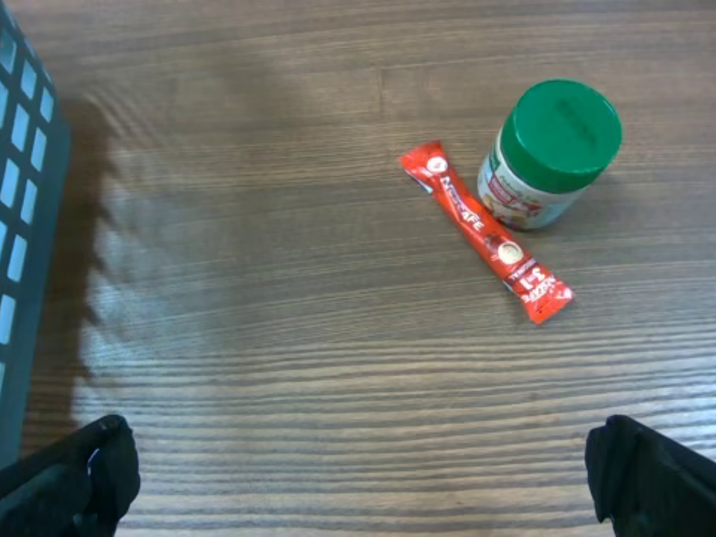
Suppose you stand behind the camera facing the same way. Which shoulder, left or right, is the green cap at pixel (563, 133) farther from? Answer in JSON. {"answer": "left"}
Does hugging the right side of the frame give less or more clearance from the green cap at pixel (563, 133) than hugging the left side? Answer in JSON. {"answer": "less"}
